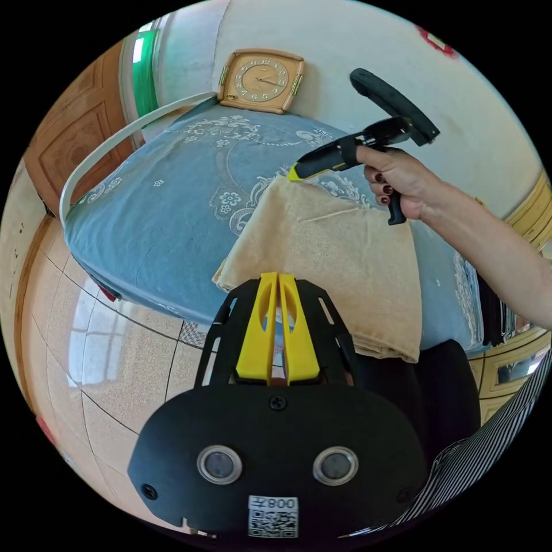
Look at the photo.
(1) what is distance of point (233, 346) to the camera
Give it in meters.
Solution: 0.071 m
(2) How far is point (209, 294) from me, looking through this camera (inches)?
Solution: 9.0 in
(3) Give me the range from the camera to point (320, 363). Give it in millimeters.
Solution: 65 mm
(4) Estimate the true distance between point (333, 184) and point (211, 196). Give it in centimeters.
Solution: 33.1 cm
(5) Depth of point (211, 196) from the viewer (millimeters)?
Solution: 289 mm
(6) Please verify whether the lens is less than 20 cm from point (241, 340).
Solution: Yes
